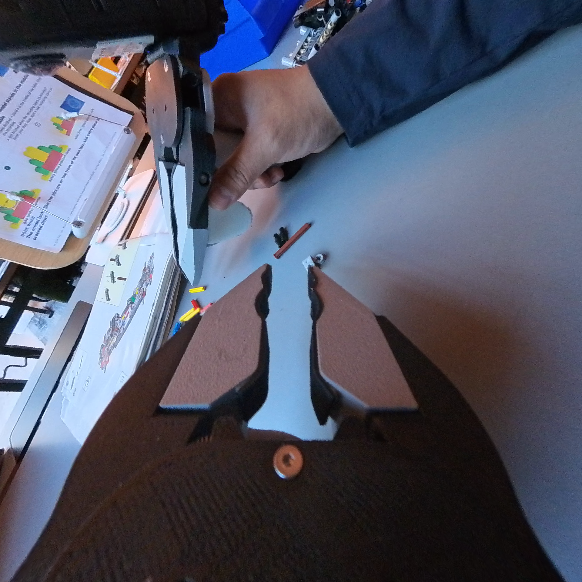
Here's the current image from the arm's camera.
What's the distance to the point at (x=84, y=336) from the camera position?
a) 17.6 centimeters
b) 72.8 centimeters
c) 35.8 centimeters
c
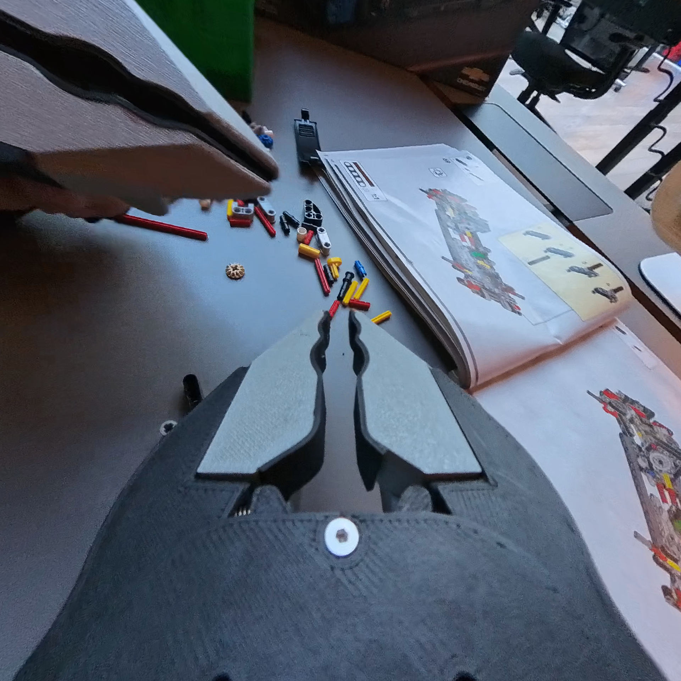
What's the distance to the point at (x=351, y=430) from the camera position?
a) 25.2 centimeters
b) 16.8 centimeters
b
